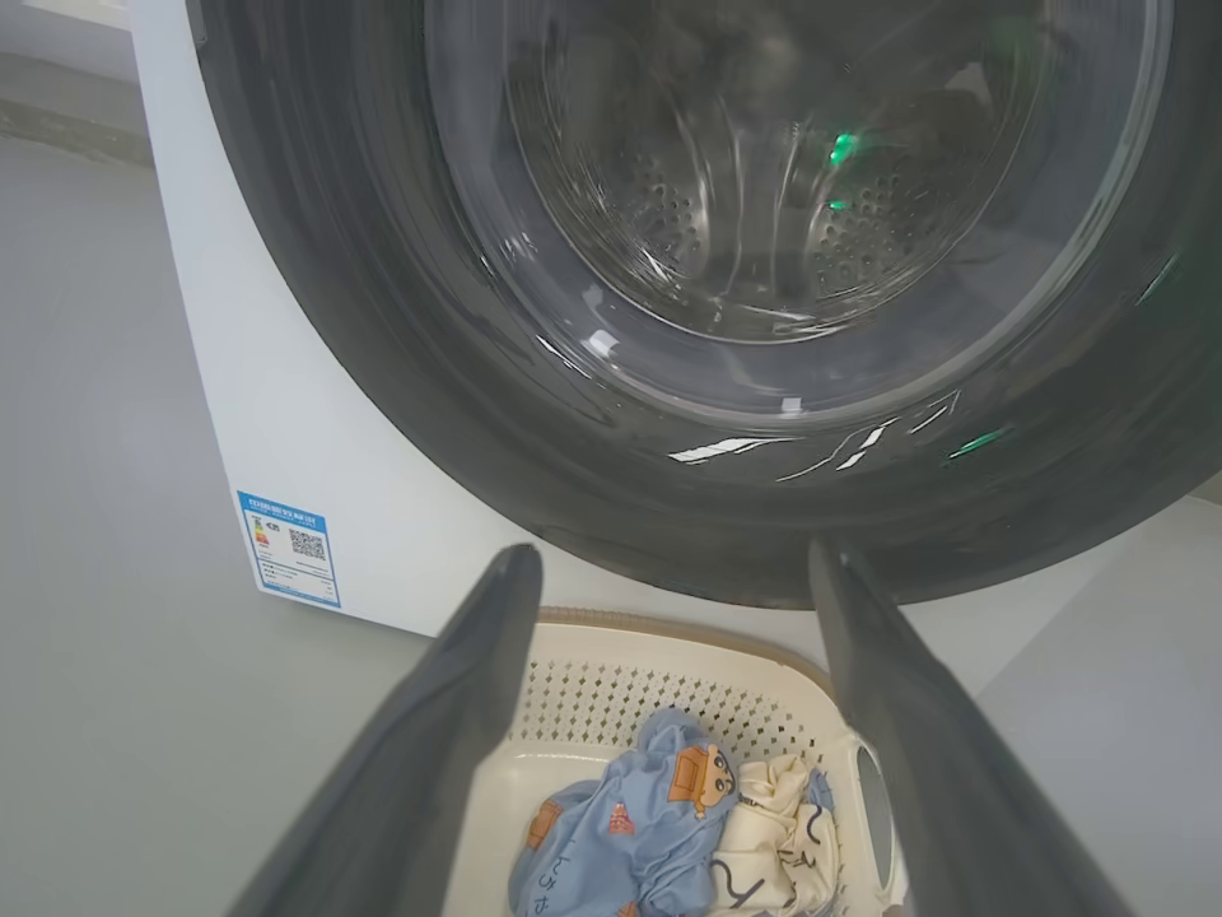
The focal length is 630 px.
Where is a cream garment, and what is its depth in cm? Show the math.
Pixel: (775, 861)
Edge pixels: (722, 836), (835, 836)
Size in pixels = 835 − 722 = 113 px
Actual size ≈ 7.5 cm
Depth = focal length × actual size / size in pixels = 630 × 7.5 / 113 = 41.8 cm
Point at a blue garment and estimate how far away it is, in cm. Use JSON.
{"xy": [623, 838], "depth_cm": 39.5}
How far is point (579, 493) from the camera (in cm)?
37.2
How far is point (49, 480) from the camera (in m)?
0.559
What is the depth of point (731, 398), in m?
0.369
